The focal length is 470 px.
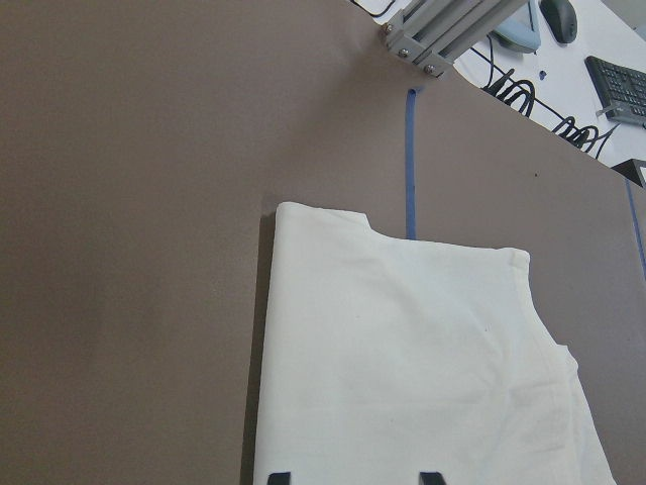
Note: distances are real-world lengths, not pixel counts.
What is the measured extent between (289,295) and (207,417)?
0.288 ft

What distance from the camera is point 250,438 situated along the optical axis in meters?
0.26

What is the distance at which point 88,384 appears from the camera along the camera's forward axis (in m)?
0.23

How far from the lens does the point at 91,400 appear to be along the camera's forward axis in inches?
8.88

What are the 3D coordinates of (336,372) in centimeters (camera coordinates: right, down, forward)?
(0.8, 8.2, 30.2)

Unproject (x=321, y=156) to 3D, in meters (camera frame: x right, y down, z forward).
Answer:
(-0.002, -0.067, 0.355)

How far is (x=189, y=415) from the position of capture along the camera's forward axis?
0.25m

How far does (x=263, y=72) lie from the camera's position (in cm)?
35.0

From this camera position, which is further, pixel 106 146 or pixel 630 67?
pixel 630 67

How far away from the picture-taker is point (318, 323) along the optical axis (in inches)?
12.06

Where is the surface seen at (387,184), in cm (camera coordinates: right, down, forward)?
(5.2, -5.0, 38.5)

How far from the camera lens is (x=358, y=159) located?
37.6 centimetres

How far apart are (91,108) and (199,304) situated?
12.9 cm

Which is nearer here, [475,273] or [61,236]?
[61,236]

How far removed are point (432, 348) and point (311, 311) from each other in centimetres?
10.7

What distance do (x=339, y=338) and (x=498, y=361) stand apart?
6.19 inches

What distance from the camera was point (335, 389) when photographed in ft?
0.98

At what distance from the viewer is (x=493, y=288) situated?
0.41 meters

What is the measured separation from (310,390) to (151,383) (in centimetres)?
9.4

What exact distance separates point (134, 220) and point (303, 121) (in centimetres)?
15.2

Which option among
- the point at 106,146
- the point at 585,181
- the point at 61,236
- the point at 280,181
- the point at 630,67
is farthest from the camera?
the point at 630,67

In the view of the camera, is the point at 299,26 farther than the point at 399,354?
Yes

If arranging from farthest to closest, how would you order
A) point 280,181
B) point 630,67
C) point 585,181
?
point 630,67 > point 585,181 > point 280,181
